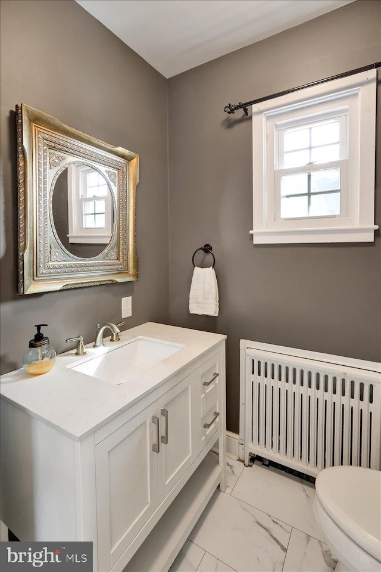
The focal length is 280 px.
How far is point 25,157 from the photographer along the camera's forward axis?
103cm

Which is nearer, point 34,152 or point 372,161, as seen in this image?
point 34,152

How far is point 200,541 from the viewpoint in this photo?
1.23m

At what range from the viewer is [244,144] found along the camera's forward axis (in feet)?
5.17

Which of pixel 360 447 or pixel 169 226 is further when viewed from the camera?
pixel 169 226

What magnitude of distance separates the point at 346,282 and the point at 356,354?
0.36 meters

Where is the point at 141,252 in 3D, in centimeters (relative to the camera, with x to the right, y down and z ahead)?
(-29, -20, 168)

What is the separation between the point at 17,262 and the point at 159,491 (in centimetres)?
99

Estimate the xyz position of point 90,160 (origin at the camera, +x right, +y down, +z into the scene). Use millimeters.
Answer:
(-465, -584, 1310)

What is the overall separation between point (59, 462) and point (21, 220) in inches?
31.8

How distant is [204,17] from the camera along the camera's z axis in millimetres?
1368

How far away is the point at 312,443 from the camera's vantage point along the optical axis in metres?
1.45

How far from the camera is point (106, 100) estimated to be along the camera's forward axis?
1.39m

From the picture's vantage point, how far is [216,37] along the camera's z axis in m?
1.50

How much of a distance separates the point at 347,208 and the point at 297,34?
0.92m

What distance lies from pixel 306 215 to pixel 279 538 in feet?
4.97

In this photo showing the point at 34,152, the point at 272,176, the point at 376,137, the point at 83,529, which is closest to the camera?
the point at 83,529

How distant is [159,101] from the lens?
69.8 inches

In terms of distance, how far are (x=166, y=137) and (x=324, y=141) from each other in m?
0.97

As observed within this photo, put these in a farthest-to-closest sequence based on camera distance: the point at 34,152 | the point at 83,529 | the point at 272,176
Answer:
the point at 272,176 → the point at 34,152 → the point at 83,529

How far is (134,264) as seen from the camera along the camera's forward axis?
1.59m

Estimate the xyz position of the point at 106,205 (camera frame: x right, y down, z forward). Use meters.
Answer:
(-0.42, -0.40, 1.41)
